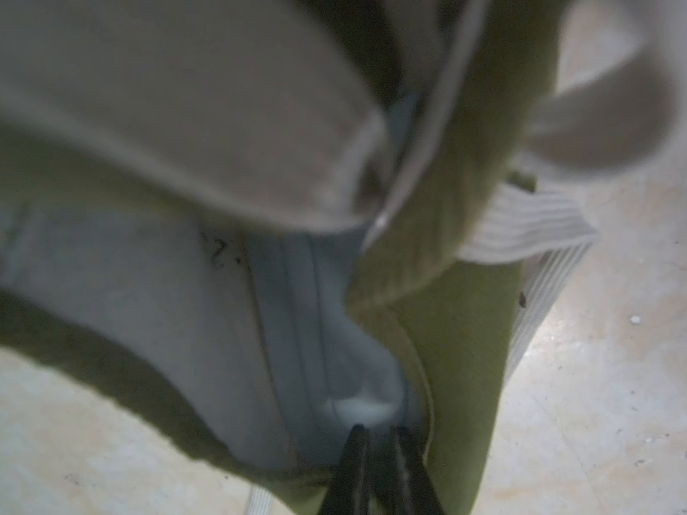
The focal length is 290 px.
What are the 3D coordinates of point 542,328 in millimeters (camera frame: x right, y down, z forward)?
(81, 27, 109)

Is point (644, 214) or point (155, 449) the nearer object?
point (644, 214)

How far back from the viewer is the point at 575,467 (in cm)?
12.6

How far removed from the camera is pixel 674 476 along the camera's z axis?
11.9 cm

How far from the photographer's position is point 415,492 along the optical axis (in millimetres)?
62

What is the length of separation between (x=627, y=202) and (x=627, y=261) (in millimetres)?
21

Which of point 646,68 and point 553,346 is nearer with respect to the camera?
point 646,68

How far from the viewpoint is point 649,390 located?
0.356 ft

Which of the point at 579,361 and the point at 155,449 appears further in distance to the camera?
the point at 155,449

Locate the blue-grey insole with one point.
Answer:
(302,321)

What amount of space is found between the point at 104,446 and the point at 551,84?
0.265m

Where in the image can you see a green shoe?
(462, 356)

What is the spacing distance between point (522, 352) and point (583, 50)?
100 millimetres

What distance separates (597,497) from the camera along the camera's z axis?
12.9 centimetres

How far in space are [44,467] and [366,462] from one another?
0.228 metres

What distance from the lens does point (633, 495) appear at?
4.93 inches

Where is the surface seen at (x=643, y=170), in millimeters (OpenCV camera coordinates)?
(99, -27, 87)

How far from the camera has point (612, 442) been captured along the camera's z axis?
119 mm

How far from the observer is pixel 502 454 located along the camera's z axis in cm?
13.1
